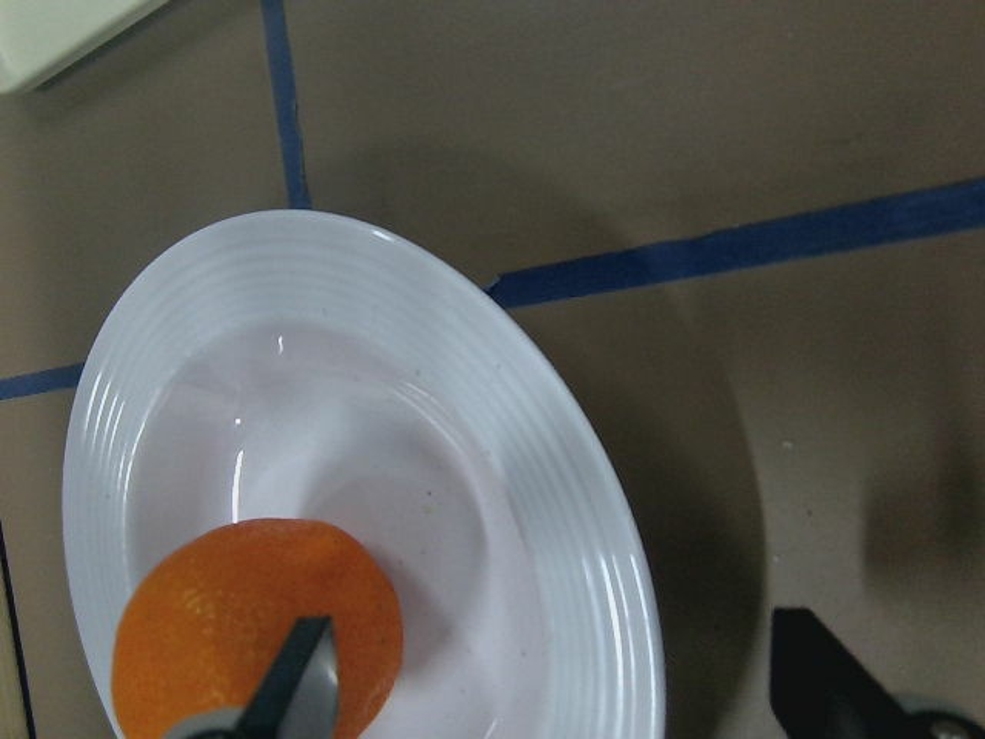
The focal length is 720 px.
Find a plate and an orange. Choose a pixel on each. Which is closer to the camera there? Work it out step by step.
Plate: at (296, 365), depth ~ 21.4 cm
Orange: at (203, 627), depth ~ 17.3 cm
Comparison: 17.3 < 21.4
Closer: orange
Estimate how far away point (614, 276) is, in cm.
18.2
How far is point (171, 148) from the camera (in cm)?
26.3
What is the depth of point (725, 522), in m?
0.173
